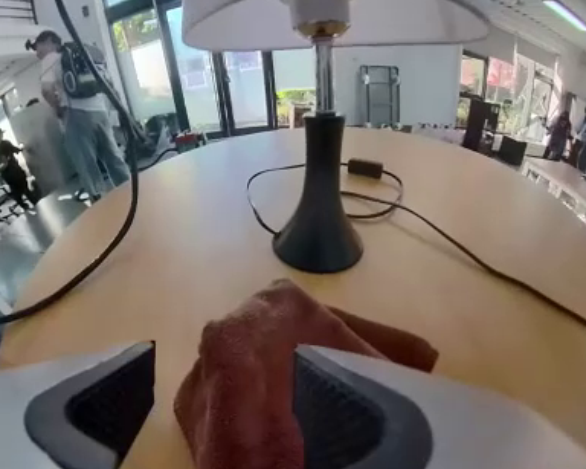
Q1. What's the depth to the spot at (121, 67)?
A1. 102.7 inches.

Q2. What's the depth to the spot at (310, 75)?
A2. 129.1 inches.

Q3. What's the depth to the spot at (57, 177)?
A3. 102.7 inches.

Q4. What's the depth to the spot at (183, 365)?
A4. 5.4 inches.

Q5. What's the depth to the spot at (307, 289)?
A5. 7.9 inches.

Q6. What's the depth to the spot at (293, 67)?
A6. 125.6 inches.

